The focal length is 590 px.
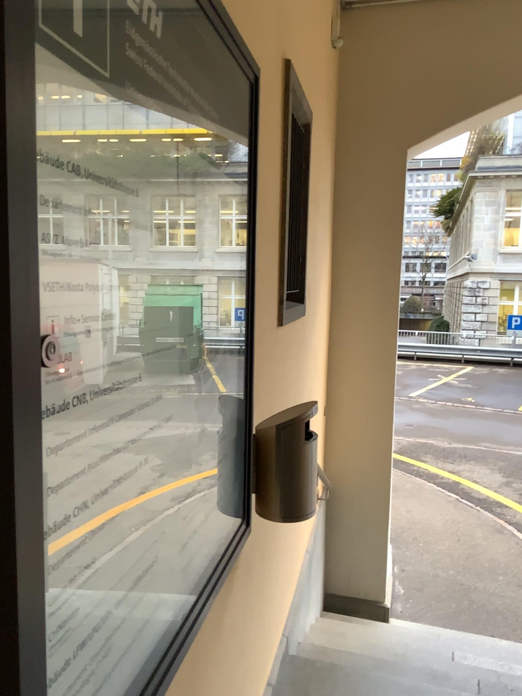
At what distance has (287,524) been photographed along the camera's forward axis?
7.77 ft

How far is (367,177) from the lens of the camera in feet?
12.8

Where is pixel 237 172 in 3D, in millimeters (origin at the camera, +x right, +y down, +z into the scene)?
(-51, -381, 1266)

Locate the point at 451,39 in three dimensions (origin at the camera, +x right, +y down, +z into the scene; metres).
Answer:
(1.20, -1.95, 3.67)

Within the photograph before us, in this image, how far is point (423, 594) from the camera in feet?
15.4

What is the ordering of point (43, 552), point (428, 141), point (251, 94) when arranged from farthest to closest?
point (428, 141) → point (251, 94) → point (43, 552)

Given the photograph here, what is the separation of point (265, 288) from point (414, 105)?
2553 mm

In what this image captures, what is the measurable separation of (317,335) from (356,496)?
1.60 m

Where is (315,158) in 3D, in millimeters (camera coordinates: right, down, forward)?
(245, -859, 2647)

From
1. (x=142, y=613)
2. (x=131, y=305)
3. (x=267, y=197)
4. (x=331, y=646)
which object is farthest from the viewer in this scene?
(x=331, y=646)

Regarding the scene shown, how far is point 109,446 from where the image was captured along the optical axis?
75cm

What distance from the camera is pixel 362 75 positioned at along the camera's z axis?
384cm

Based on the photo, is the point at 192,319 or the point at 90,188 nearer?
the point at 90,188

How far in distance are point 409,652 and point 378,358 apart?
5.97 ft

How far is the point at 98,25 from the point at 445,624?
4.54 meters

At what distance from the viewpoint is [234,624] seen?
5.30 ft

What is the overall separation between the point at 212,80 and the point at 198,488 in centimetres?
80

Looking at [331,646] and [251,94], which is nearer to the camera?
[251,94]

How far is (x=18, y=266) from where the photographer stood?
1.62 ft

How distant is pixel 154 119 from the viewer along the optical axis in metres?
0.87

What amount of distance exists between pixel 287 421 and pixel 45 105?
3.87 feet

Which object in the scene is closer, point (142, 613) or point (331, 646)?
point (142, 613)

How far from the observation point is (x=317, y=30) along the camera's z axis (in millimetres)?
2756
